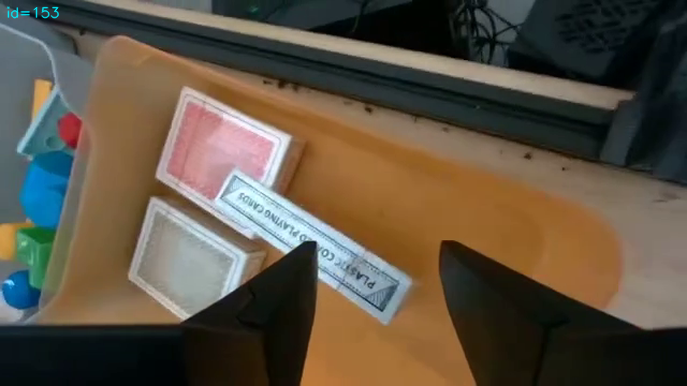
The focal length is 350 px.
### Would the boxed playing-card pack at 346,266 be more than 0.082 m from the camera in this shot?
yes

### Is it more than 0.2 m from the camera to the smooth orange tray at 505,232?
no

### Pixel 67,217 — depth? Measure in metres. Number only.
0.207

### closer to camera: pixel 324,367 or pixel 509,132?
pixel 509,132

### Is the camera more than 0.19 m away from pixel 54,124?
yes

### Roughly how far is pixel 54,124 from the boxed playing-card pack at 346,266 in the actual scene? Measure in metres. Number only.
0.250

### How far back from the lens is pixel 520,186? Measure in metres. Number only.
0.166

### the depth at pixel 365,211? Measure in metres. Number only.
0.197

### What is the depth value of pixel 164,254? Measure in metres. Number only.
0.235

